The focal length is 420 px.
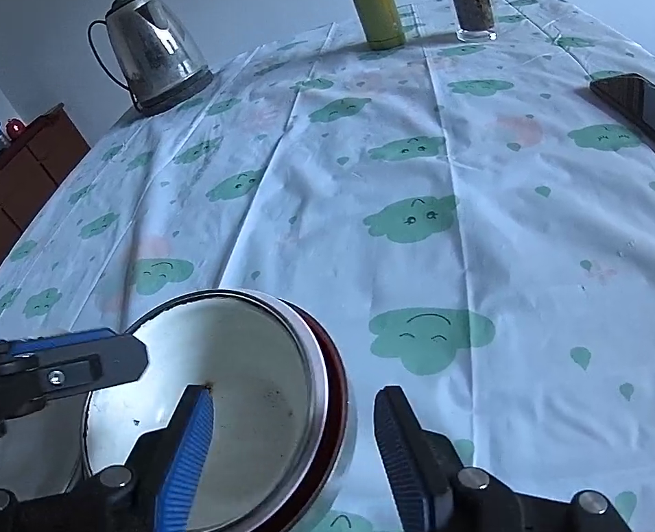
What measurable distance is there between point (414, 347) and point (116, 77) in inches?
97.29

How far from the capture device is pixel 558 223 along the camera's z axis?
0.797ft

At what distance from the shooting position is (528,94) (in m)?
0.36

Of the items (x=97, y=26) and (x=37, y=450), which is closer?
(x=37, y=450)

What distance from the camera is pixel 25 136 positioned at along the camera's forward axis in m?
1.94

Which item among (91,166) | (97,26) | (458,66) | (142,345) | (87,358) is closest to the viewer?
(87,358)

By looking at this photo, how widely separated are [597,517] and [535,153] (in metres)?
0.30

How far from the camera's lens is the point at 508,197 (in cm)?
27.4

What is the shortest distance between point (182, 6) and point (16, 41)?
3.898 feet

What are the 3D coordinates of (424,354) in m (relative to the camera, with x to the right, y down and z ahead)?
(0.051, 0.045, 0.214)

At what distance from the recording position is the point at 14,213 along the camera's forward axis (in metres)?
1.81

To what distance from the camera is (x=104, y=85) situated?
2067 millimetres

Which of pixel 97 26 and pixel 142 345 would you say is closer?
pixel 142 345

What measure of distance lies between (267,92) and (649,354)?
560 mm

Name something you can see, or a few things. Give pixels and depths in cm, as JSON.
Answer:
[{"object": "cloud-print tablecloth", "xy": [527, 254], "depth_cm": 23.6}, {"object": "kettle", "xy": [153, 52], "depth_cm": 66.8}]

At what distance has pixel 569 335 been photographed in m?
0.19

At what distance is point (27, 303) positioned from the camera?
40.2 centimetres

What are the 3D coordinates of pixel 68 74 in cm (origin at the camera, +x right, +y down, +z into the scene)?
(-152.3, -119.1, 200.3)
